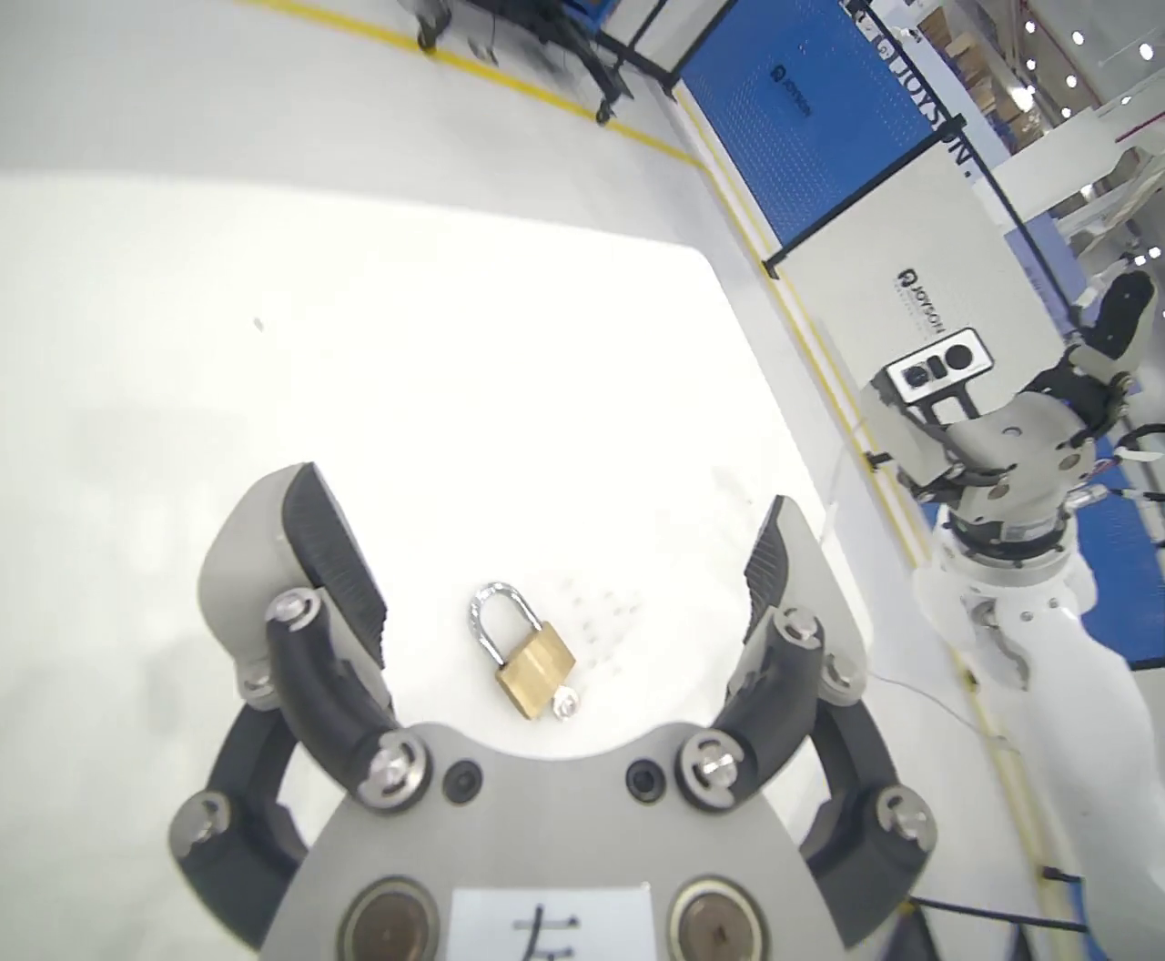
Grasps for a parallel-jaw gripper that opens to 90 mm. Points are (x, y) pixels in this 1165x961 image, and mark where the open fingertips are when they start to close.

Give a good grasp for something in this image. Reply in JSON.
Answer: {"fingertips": [[482, 698], [556, 617]]}

